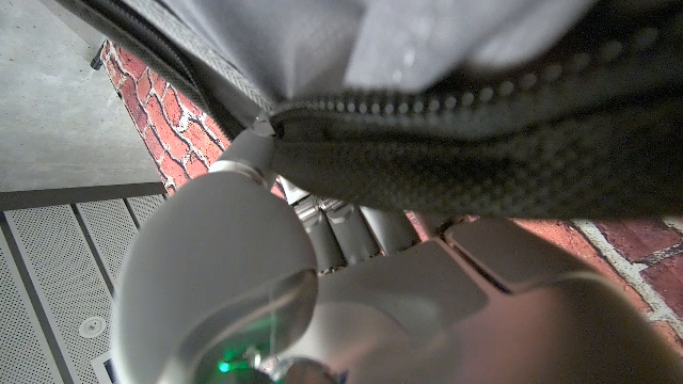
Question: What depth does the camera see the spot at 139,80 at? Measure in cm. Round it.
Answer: roughly 66 cm

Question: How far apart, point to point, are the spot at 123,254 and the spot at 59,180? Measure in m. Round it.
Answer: roughly 0.38 m

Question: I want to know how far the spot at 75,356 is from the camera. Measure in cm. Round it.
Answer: roughly 85 cm

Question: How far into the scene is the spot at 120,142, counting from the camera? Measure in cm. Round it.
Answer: roughly 105 cm

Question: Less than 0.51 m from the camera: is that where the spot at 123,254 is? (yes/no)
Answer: no

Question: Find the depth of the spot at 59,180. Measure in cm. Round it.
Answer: roughly 103 cm

